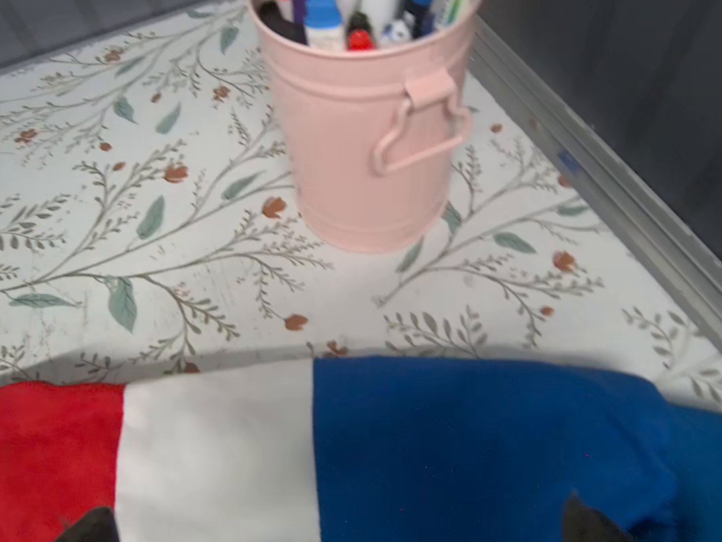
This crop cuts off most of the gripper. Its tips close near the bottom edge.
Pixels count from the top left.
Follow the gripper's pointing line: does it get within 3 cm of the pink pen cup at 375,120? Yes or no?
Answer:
No
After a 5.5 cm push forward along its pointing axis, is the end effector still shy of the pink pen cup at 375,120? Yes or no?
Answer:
Yes
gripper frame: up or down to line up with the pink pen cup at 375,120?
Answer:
Up
